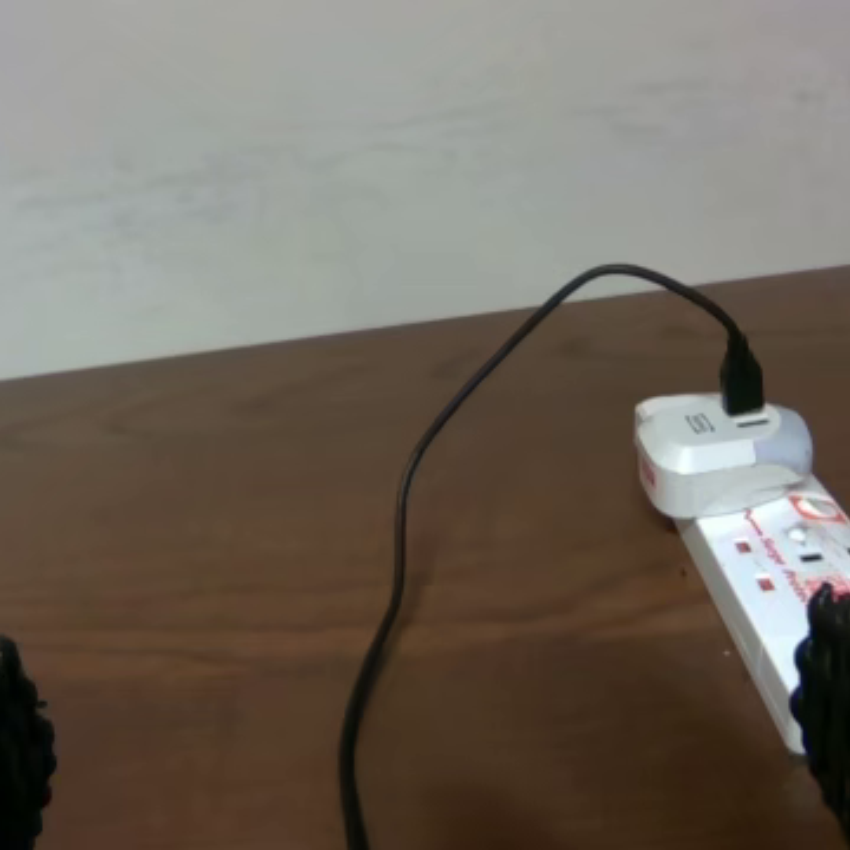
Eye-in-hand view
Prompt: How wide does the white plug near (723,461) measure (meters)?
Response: 0.045 meters

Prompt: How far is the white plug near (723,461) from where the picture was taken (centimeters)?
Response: 32.0 centimeters

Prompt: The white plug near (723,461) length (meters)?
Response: 0.069 meters

